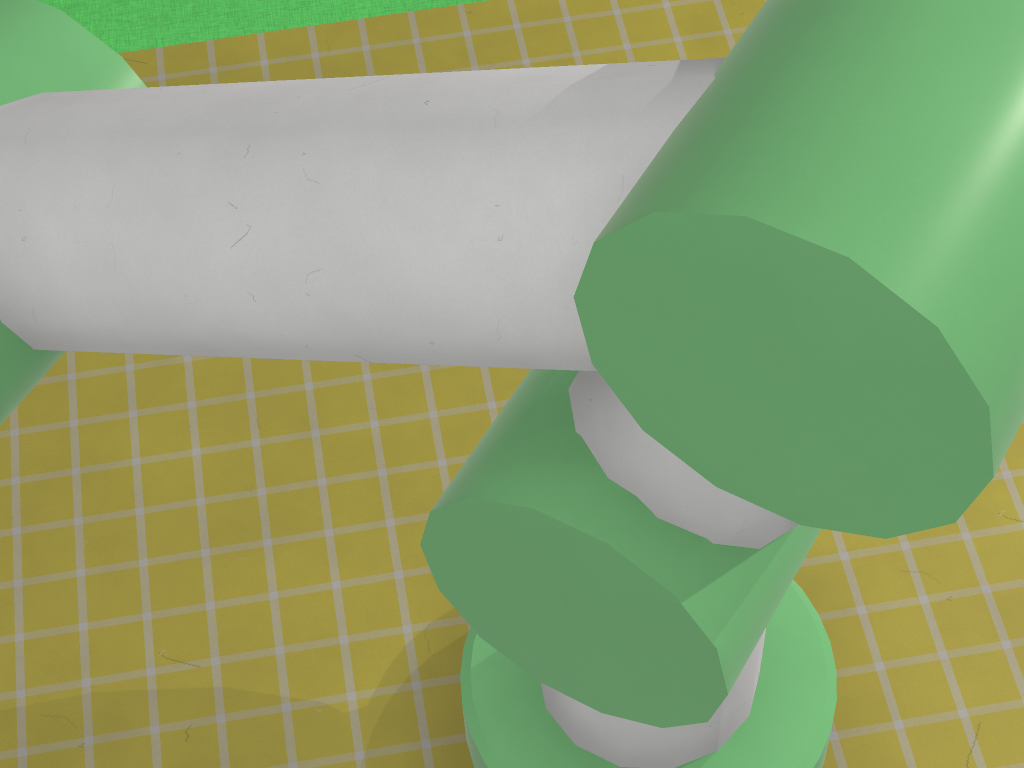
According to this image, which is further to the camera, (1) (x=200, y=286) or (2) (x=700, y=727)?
(2) (x=700, y=727)

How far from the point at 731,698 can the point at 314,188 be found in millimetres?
262

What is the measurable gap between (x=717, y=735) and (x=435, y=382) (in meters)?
0.228

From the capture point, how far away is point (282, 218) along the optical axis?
1.726 feet

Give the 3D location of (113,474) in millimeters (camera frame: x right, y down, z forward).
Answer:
(-169, 38, 831)

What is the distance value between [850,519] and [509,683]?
0.271 metres

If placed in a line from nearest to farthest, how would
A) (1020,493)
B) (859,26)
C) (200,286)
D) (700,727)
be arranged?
(859,26), (200,286), (700,727), (1020,493)

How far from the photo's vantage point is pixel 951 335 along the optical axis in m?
0.414

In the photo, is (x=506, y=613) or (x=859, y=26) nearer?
(x=859, y=26)

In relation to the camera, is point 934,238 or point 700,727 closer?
point 934,238

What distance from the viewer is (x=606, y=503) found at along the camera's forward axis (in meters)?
0.560

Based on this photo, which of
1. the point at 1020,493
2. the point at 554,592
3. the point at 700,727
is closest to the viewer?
the point at 554,592

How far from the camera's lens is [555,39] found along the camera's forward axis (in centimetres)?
98.0

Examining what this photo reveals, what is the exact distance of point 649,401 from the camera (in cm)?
48.8

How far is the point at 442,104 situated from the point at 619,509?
12.7 cm

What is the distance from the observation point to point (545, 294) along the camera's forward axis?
492 mm

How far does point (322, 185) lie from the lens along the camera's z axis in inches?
20.49

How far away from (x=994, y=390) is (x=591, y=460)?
6.62 inches

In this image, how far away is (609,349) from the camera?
0.480 metres

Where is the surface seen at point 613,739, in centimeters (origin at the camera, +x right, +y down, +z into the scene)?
(3.6, 12.5, 69.0)

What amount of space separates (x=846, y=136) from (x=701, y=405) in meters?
0.081

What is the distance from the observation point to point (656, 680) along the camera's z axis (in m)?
0.599

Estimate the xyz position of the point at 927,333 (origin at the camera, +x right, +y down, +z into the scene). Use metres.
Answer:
(0.088, -0.011, 0.414)
